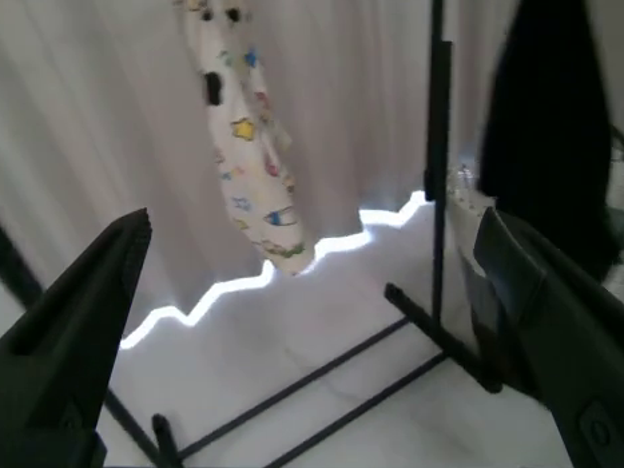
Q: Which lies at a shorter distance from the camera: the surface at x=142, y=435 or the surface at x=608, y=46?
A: surface at x=142, y=435
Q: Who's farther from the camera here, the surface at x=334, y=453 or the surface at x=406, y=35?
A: surface at x=406, y=35
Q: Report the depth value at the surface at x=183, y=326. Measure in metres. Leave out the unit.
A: 1.24
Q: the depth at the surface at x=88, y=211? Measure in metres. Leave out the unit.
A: 1.06
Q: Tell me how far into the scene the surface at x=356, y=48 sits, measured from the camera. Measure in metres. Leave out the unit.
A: 1.22
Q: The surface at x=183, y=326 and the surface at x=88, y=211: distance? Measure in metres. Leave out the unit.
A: 0.42
